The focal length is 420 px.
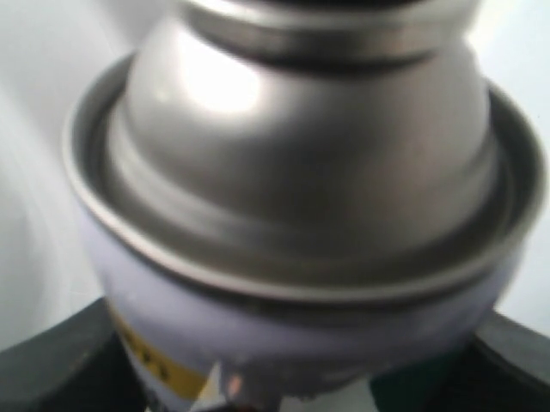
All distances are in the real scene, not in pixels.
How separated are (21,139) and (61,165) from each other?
0.243ft

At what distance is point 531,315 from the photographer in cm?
17.5

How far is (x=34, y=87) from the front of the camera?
658mm

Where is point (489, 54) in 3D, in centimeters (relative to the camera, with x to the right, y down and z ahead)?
(10.2, -6.2, 20.1)

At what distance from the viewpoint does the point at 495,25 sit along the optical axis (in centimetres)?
19.9

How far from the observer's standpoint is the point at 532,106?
0.592ft

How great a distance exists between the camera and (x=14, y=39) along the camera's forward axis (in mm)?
612

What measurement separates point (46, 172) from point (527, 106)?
767mm

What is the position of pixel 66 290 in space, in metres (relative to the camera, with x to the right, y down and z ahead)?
(-0.462, 0.232, 0.954)

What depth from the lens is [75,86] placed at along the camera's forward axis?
67.4 cm

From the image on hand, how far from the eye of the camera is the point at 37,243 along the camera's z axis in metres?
0.858

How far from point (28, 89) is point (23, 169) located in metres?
0.158

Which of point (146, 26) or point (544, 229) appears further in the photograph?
point (146, 26)

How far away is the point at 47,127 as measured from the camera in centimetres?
70.2

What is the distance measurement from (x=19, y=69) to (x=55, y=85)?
5.1 centimetres

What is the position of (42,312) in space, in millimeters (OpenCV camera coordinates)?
(-527, 286, 976)

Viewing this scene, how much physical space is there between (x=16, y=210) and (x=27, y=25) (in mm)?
360

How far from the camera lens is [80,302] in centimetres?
98.9

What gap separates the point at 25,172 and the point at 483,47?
30.00 inches
